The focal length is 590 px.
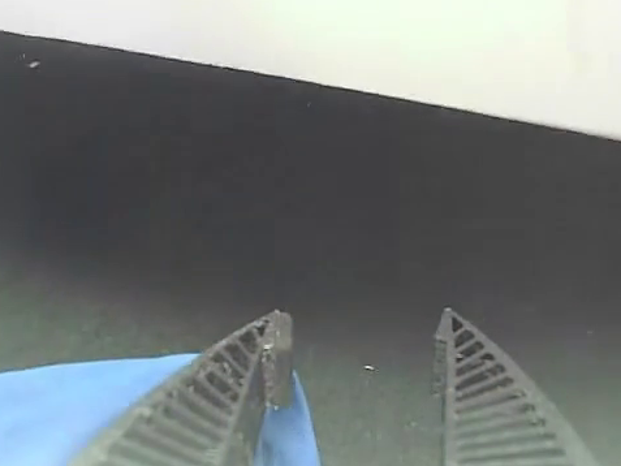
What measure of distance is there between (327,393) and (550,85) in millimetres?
155

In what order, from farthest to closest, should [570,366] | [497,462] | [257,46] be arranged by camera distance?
[257,46]
[570,366]
[497,462]

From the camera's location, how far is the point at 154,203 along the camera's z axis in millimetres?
234

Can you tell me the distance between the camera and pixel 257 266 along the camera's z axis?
0.221 m

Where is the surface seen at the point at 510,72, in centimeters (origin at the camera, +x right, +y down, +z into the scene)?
(8.3, -6.7, 24.5)

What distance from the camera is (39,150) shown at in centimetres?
24.9

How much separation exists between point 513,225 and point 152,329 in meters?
0.141

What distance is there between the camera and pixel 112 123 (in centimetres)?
25.5

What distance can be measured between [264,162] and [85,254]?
7.9cm

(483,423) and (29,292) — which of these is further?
(29,292)

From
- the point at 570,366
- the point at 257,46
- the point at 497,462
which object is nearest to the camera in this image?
the point at 497,462

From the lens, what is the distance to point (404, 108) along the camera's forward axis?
25.9cm

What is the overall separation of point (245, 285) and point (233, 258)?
0.012 meters

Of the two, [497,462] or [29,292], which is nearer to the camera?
[497,462]

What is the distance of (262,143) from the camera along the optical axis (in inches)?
9.83

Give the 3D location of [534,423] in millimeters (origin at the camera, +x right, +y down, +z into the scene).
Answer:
(36, 30, 94)

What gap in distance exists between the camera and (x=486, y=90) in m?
0.254

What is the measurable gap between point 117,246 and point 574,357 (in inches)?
6.67

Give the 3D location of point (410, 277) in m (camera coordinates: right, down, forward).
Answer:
(0.037, 0.017, 0.218)

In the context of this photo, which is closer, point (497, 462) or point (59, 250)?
point (497, 462)

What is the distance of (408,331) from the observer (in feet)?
0.682

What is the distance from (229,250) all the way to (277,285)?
2.4cm

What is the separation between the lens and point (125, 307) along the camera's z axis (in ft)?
0.698
